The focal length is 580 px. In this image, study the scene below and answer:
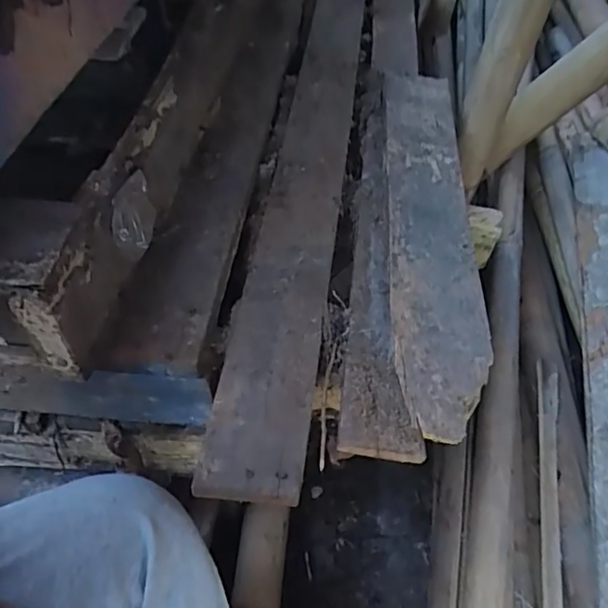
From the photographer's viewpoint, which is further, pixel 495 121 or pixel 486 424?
pixel 495 121

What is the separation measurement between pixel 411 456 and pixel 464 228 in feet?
0.86

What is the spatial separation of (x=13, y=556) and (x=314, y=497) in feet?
1.84

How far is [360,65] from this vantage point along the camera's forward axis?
857mm

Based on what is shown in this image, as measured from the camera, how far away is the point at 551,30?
1.27 metres

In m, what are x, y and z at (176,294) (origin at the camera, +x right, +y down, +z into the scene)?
(-0.115, -0.008, 0.522)

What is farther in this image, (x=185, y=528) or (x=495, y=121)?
(x=495, y=121)

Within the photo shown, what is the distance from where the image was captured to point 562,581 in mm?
628

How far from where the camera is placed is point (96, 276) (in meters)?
0.44

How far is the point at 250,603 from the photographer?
706 millimetres

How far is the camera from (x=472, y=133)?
2.726 ft

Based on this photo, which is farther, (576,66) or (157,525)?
(576,66)

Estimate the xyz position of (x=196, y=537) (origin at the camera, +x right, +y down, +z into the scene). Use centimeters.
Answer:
(-8.5, 18.6, 44.7)

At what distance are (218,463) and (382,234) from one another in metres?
0.30

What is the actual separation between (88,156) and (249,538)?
1.704ft

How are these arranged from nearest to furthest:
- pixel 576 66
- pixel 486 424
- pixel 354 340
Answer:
pixel 354 340, pixel 486 424, pixel 576 66

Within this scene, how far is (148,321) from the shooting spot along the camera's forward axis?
50.2 centimetres

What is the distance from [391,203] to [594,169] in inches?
18.51

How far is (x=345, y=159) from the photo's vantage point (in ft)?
2.24

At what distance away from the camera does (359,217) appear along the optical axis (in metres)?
0.64

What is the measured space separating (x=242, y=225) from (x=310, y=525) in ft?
1.63

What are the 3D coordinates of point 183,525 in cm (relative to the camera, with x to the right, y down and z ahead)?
(-9.4, 17.3, 43.8)

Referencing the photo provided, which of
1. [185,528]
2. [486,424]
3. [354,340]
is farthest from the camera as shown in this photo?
[486,424]
